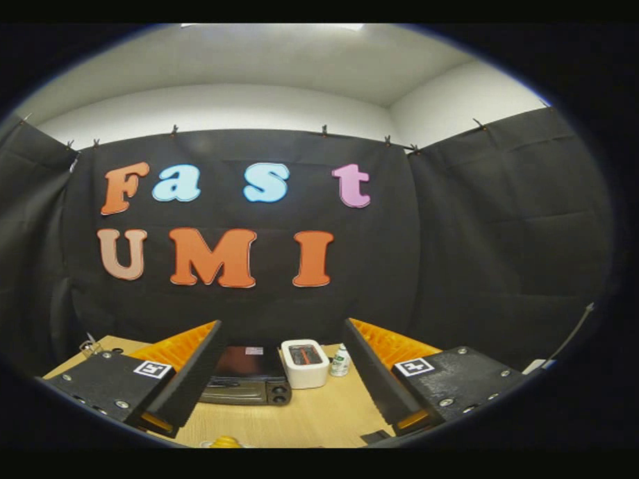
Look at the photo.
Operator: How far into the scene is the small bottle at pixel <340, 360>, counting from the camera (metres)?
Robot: I'd say 0.625 m.
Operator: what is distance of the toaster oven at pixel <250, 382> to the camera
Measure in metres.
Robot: Looks like 0.470 m.
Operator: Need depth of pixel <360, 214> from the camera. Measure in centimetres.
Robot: 110.7 cm, roughly.
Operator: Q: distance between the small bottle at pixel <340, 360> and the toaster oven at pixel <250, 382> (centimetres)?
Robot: Estimated: 29.4 cm.
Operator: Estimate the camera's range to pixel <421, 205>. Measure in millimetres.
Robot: Approximately 1215 mm.
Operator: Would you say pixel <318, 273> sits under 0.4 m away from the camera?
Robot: no
